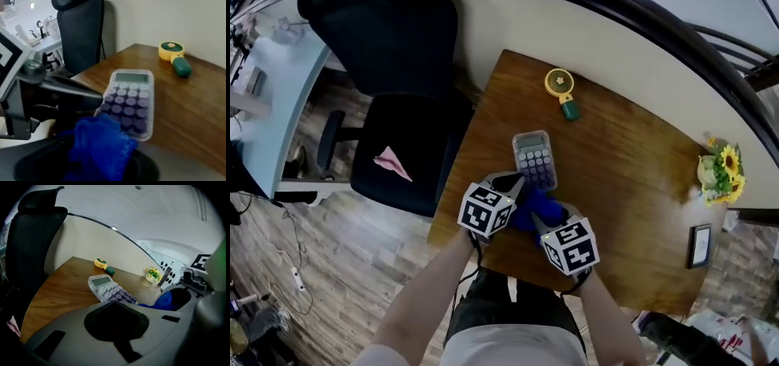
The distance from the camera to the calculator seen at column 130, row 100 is 181 mm.
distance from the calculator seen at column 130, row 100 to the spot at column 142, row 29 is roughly 356 mm
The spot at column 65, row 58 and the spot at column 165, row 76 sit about 749 mm from each other.
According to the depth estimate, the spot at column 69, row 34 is 571 mm from the camera.
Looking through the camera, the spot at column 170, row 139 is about 148 mm away.
